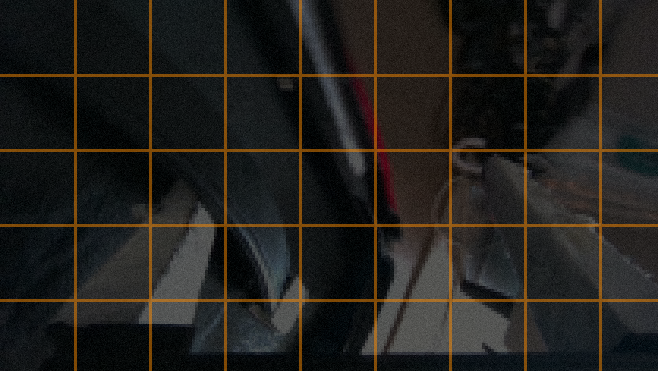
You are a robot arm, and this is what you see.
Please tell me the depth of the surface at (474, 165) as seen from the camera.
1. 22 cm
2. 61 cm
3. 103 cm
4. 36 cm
2.
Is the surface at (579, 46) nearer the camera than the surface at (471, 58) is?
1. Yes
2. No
2.
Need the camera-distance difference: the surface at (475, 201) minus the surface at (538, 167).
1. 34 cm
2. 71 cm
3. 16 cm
3.
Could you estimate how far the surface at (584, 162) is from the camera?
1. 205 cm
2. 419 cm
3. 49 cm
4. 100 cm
3.
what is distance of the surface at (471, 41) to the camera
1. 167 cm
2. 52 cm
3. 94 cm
2.
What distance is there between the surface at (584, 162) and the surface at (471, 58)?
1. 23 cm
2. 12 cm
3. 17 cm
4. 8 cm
1.
